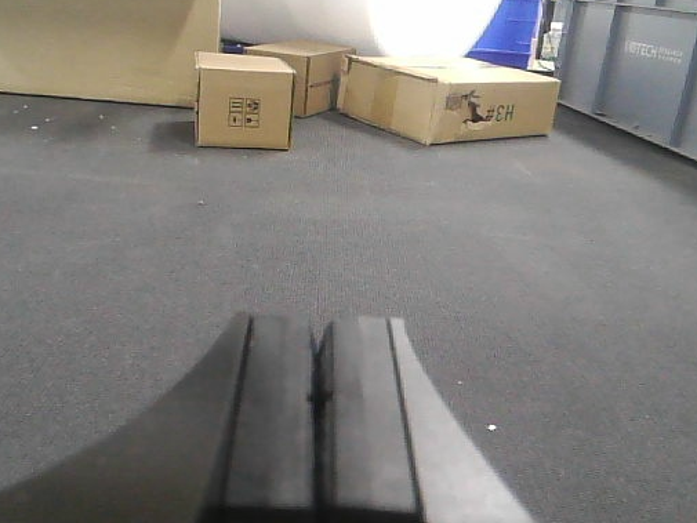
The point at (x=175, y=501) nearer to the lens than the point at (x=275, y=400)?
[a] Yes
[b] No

a

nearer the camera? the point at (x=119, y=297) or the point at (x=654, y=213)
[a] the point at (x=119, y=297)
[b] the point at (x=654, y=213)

a

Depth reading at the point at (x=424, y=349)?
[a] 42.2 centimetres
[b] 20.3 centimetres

a

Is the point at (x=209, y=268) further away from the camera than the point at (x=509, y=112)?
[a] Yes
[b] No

b

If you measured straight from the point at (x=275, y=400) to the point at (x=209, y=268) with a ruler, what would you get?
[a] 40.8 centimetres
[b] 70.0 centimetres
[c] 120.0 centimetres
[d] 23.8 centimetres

a

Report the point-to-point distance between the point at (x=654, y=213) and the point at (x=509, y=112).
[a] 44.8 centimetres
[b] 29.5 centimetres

b

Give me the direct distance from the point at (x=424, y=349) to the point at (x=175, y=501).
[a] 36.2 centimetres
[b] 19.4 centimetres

a

